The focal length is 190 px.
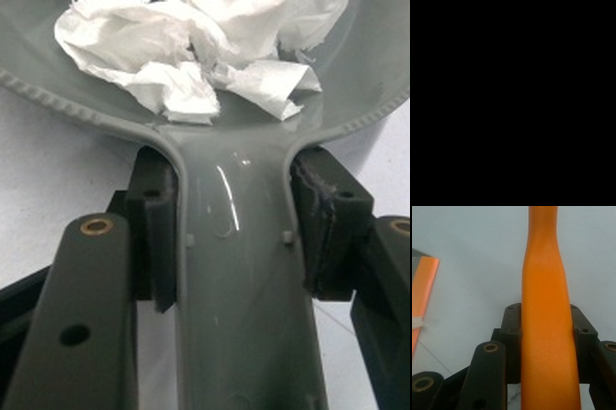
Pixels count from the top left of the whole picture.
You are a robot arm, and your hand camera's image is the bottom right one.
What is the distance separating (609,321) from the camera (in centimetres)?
15.6

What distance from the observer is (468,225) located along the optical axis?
0.753 ft

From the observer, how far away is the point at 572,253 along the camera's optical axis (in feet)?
0.645

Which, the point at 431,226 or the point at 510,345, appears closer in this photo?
the point at 510,345

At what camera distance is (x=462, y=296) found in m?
0.180

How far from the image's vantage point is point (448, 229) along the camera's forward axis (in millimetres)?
228

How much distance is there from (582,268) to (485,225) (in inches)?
5.02

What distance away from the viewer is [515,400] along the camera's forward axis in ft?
0.374

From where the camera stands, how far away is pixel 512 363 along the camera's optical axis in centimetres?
7.9

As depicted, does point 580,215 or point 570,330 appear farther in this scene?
point 580,215

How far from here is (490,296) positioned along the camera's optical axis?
0.177 metres

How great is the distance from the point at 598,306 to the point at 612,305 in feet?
0.044

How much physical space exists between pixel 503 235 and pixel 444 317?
117 millimetres

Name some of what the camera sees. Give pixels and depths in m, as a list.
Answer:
- orange handle [548,333]: 0.078 m

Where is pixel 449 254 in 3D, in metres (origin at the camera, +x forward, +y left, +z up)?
(0.208, 0.070, 0.059)

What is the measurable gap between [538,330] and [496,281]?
0.116m

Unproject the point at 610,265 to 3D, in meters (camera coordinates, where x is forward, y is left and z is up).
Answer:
(0.184, -0.100, 0.043)

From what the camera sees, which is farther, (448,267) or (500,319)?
(448,267)
